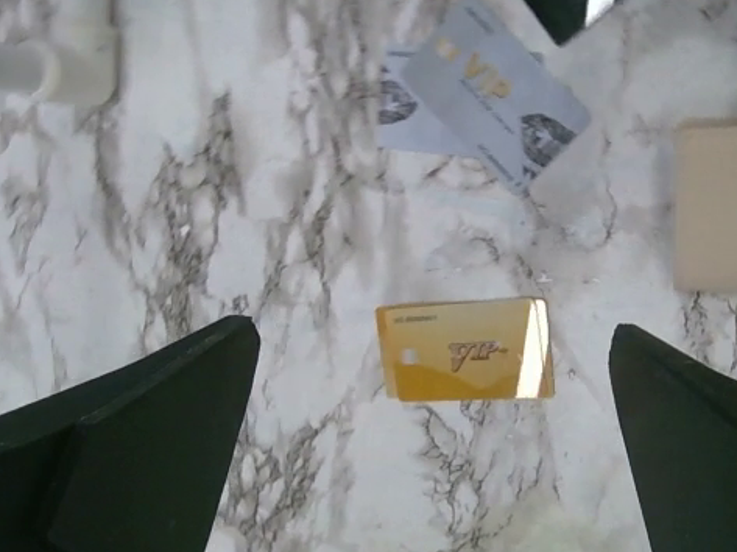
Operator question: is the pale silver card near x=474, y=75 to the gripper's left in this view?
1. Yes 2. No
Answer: 2
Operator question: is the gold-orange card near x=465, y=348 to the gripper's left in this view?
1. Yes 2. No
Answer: 2
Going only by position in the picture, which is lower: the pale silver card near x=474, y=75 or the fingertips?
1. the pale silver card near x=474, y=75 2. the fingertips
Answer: 2
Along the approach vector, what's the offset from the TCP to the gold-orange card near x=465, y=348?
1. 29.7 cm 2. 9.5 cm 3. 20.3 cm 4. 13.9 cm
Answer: 2
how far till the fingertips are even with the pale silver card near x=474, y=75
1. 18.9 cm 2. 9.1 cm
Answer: 1
